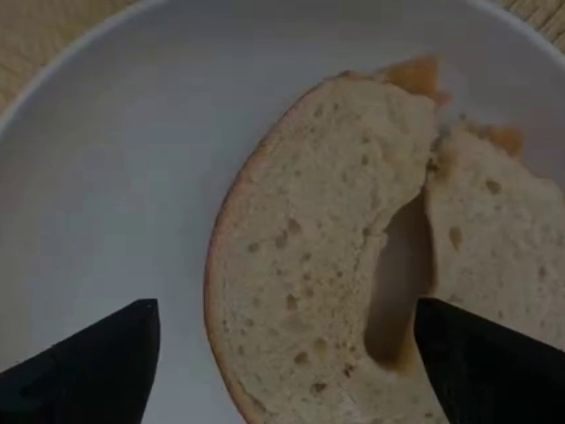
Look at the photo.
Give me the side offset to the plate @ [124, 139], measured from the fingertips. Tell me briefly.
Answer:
Probably 4.5 cm left.
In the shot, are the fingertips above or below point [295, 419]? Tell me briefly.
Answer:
In the shot, the fingertips are above point [295, 419].
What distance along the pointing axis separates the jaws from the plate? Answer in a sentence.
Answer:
I'd say 1.9 cm.
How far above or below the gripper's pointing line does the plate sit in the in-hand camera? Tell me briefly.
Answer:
Should be 4.3 cm up.
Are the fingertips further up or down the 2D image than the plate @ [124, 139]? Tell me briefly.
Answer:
In the 2D image, the fingertips appear further down.
